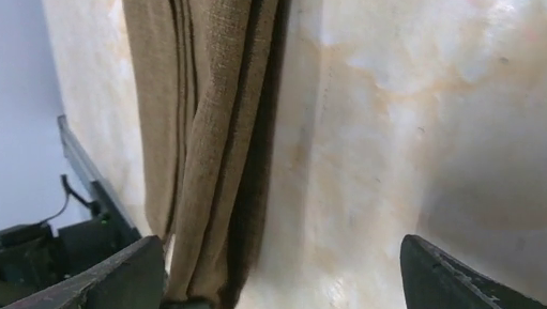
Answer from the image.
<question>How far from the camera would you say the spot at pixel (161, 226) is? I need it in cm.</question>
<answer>Around 35.0 cm.</answer>
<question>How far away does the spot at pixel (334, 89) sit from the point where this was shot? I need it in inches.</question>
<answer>Maybe 6.8 in.</answer>
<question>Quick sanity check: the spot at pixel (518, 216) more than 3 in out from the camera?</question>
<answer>Yes</answer>
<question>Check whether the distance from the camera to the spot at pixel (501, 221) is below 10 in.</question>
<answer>Yes</answer>
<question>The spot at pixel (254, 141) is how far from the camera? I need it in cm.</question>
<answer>Depth: 23.3 cm.</answer>
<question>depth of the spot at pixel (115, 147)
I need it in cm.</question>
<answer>49.3 cm from the camera.</answer>
